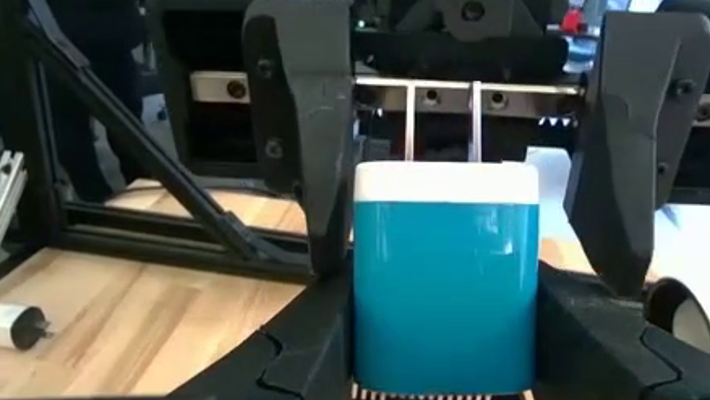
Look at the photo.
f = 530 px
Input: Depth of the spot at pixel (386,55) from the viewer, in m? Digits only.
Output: 0.159
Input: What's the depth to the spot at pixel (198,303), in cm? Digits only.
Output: 51.5
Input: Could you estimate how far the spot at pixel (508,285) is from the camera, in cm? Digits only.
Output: 8.4
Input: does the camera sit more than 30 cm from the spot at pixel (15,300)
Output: yes
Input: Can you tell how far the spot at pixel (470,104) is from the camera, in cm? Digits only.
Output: 15.2
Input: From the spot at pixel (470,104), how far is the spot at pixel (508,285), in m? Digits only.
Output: 0.080
